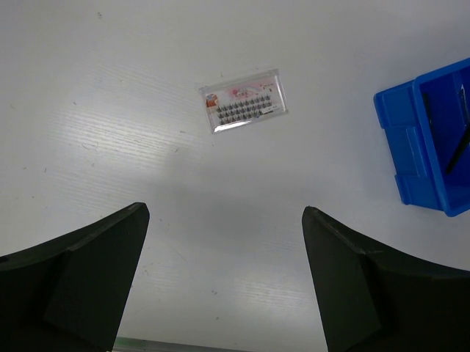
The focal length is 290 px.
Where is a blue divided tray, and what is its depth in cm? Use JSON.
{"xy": [421, 114], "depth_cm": 37.5}
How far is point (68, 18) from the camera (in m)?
0.355
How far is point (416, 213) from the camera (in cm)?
48.1
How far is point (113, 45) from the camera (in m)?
0.368
